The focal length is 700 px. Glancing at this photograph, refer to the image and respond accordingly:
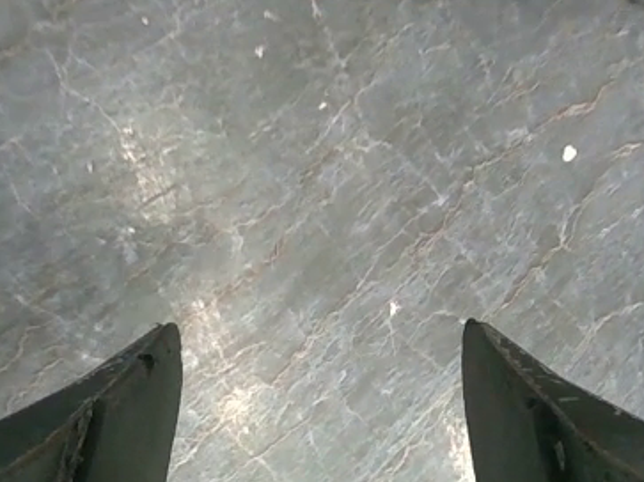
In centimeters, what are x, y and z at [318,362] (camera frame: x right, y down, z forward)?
(-0.1, 4.0, 22.8)

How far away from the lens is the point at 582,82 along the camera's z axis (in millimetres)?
272

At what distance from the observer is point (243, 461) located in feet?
0.719

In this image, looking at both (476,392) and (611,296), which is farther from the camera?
(611,296)

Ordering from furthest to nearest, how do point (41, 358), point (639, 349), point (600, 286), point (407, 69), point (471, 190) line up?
point (639, 349) > point (600, 286) > point (471, 190) > point (407, 69) > point (41, 358)

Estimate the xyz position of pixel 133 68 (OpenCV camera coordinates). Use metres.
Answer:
(-0.050, -0.046, 0.187)

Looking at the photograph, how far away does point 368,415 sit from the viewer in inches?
9.49

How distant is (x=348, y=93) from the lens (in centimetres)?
22.0

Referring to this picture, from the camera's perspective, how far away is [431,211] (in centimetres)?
24.3

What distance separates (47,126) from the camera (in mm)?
178

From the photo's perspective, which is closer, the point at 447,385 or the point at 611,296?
the point at 447,385

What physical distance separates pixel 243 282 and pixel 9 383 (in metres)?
0.070

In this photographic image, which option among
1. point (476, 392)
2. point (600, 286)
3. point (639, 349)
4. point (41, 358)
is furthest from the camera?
point (639, 349)

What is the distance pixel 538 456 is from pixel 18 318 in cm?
14.0

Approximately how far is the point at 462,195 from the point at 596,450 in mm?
176

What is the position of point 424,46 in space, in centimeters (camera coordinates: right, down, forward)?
(3.4, -6.5, 23.3)

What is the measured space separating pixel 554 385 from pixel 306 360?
5.04 inches

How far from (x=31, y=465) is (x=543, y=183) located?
23.0 centimetres

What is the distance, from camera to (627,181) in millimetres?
292

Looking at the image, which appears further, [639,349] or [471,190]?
[639,349]

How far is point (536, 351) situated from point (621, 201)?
0.075m

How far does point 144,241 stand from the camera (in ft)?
0.639

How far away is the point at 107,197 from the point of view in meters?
0.188
